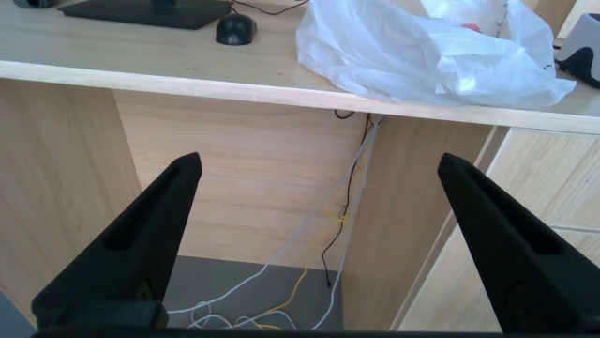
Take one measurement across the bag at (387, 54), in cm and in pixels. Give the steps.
Actual span ≈ 28.0 cm
Opposite edges: (297, 54), (552, 54)
Apparent span = 552 - 297 = 255 px
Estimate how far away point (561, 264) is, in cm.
7.4
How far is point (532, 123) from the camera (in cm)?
30.4
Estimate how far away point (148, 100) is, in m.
0.896
